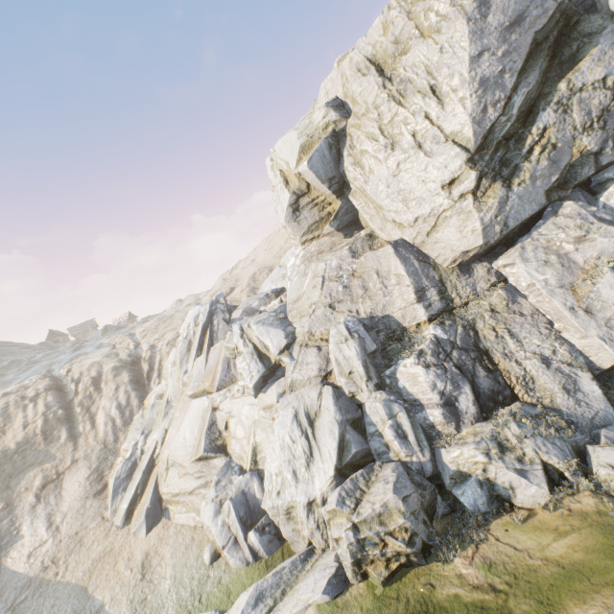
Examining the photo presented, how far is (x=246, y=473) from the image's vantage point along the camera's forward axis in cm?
1673

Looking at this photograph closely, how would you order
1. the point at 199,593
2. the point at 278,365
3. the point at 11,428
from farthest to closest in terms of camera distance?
the point at 11,428 → the point at 278,365 → the point at 199,593

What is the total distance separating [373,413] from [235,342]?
10.8 metres

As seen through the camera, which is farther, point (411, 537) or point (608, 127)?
point (608, 127)

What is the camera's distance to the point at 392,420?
43.7 feet

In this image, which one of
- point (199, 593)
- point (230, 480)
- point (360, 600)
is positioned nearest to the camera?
point (360, 600)

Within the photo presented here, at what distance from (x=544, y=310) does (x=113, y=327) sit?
7363 cm

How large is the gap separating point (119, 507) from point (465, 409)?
2184cm

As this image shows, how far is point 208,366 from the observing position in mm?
23406

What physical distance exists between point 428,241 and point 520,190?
4.53m

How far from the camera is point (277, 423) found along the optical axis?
16.1m

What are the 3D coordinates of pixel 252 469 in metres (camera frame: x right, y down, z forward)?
(-2.94, 8.82, 16.66)

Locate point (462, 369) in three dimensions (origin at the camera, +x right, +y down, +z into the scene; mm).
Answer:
(6927, 2792, 13641)

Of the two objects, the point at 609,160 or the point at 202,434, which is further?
the point at 202,434

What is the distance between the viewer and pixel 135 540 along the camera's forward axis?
17547mm

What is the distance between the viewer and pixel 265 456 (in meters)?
16.7

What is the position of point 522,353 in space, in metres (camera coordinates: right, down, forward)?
(9.41, 2.03, 13.41)

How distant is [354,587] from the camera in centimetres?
1032

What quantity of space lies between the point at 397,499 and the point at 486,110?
1621 cm

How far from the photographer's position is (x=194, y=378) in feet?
77.3

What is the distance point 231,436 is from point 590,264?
19894mm

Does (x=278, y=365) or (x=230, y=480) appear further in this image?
(x=278, y=365)

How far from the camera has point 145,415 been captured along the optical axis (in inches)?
1055
